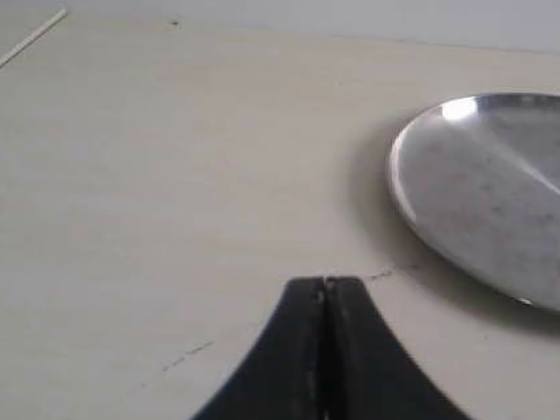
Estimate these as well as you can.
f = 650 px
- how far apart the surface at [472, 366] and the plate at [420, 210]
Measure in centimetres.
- roughly 12.1 cm
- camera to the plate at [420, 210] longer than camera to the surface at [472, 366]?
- Yes
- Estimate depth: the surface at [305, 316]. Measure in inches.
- Depth: 3.9 in.
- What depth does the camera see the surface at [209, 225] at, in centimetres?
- 41.1 cm or so.
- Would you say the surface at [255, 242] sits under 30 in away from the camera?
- Yes
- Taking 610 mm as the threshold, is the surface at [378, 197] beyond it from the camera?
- No
